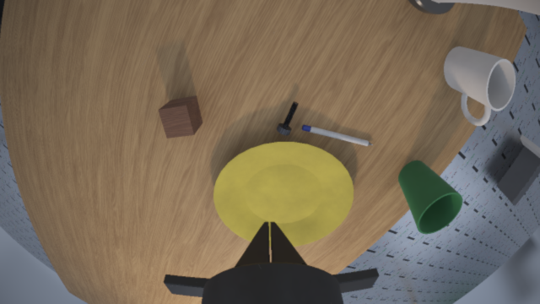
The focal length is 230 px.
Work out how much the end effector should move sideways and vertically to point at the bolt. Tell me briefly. Translate 3.0 cm to the right and 0.4 cm up.
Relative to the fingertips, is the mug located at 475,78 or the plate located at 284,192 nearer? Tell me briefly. closer: the plate
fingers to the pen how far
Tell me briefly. Around 20.7 cm, I'd say.
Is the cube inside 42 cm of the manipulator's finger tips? yes
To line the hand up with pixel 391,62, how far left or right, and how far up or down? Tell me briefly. 16.7 cm to the right and 8.3 cm up, roughly.
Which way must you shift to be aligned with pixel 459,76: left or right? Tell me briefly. Right, no doubt.
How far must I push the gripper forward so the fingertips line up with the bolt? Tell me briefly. 18.0 cm.
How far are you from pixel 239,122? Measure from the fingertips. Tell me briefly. Pixel 239,122 is 20.0 cm away.
